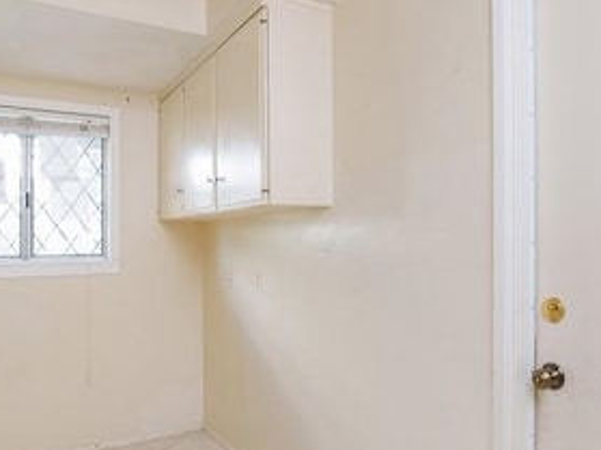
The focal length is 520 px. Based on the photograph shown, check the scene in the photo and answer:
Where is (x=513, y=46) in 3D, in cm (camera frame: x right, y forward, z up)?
(54, 130, 44)

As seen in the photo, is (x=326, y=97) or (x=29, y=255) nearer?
(x=326, y=97)

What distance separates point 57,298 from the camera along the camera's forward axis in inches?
116

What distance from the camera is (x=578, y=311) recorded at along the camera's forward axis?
3.92 feet

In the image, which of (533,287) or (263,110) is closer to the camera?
(533,287)

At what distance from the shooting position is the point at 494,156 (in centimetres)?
132

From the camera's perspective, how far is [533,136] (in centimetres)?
130

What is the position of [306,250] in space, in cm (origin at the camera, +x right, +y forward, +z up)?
(3, 216, -12)

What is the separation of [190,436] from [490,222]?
2.56 m

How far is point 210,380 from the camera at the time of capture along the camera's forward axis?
10.5 feet

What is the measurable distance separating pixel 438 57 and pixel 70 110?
7.36 ft

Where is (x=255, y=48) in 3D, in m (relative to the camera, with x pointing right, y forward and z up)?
(-0.16, 1.98, 0.65)

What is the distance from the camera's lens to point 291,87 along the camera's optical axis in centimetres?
194

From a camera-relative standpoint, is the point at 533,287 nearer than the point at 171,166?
Yes

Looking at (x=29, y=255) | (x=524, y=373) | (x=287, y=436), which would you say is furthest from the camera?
(x=29, y=255)

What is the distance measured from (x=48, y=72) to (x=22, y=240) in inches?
36.2

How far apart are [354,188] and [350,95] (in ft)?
1.11

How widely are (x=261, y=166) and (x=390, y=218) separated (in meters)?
0.53

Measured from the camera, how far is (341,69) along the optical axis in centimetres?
195

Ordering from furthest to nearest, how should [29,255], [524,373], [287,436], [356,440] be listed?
[29,255] > [287,436] > [356,440] > [524,373]

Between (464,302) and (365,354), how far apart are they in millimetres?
505

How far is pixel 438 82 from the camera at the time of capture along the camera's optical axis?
152 centimetres

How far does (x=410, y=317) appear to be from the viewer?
1594mm
